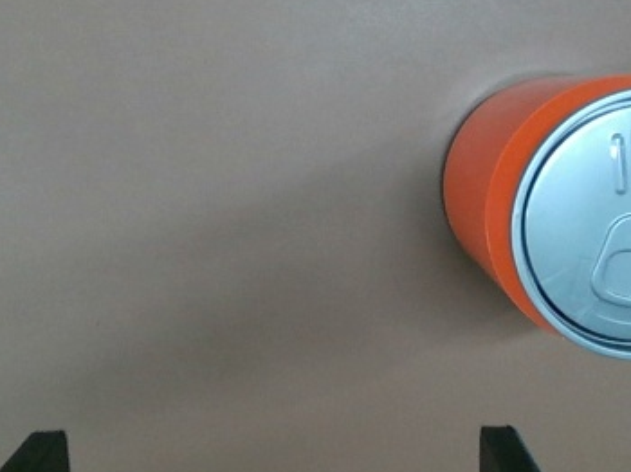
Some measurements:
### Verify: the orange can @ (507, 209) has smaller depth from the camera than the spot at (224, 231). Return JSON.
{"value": true}

